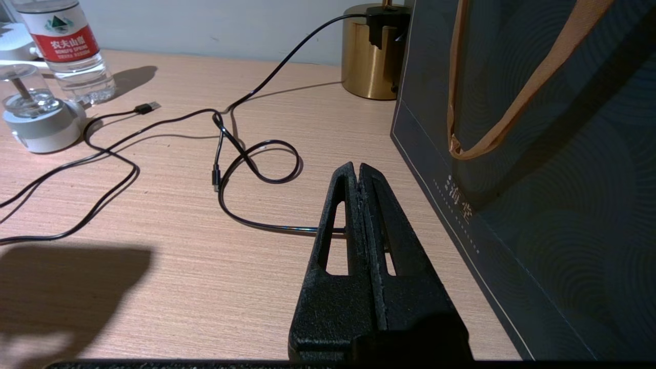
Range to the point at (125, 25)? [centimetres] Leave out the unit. 58.7
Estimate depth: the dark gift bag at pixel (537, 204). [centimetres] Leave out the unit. 19.6
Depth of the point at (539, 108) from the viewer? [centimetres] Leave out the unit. 18.4
